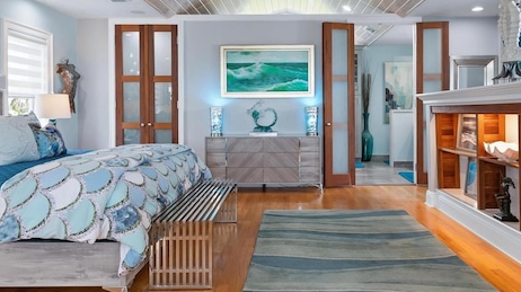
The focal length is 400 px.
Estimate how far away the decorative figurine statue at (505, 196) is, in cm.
318.2
